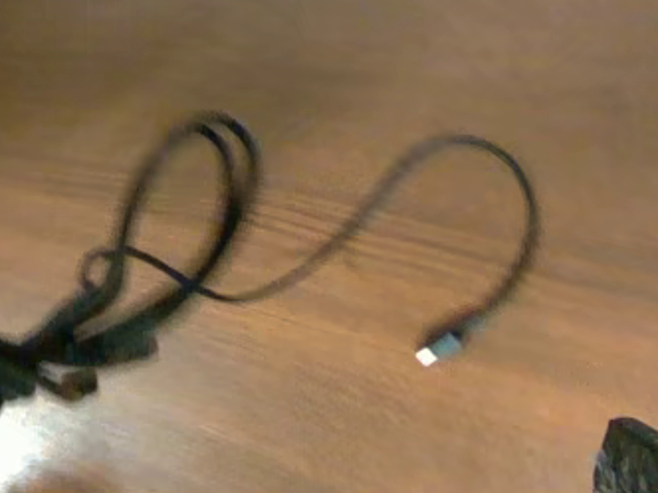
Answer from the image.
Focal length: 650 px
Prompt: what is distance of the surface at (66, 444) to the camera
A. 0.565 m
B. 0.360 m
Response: A.

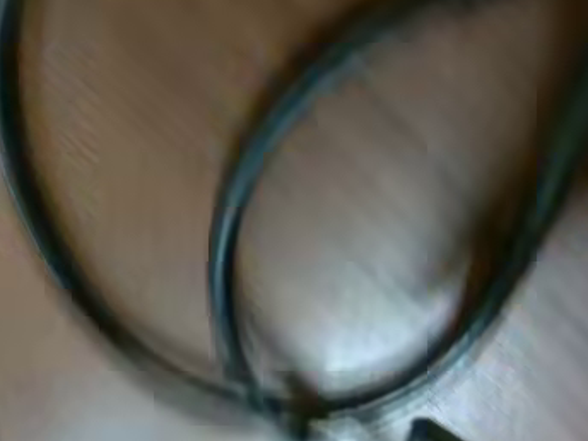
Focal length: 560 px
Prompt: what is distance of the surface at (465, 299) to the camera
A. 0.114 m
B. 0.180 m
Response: A.

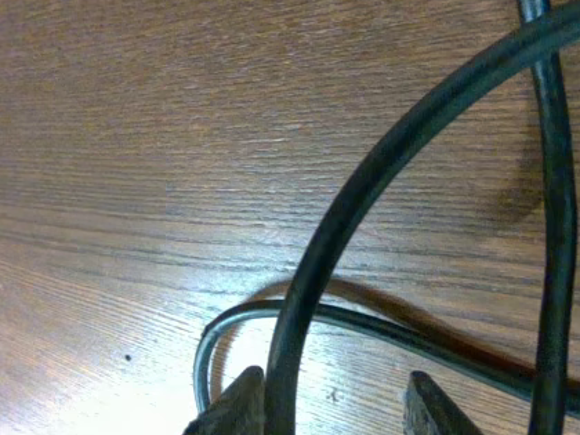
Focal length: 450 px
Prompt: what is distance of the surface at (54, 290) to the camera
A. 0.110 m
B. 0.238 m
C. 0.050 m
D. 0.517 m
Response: B.

